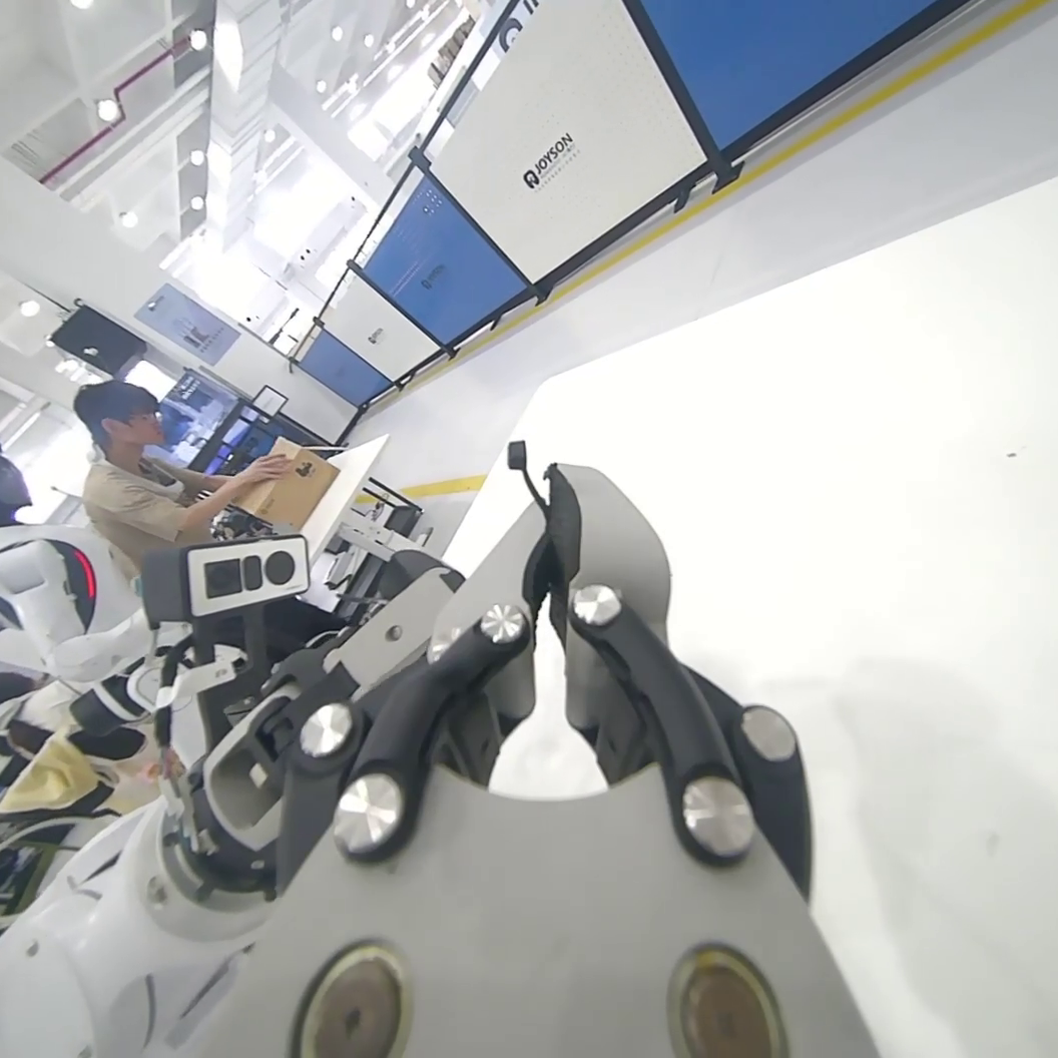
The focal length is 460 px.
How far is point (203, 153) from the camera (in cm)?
422.5
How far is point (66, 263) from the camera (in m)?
3.490
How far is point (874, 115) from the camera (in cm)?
154.0
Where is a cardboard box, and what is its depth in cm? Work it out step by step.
Location: (288, 501)
Edges: (265, 521), (311, 452)
Size in pixels = √((311 − 265)² + (521 − 452)²) = 83 px
Real size ≈ 28.9 cm
Distance from the camera = focal length × real size ÷ size in pixels = 460 × 28.9 ÷ 83 = 160.2 cm
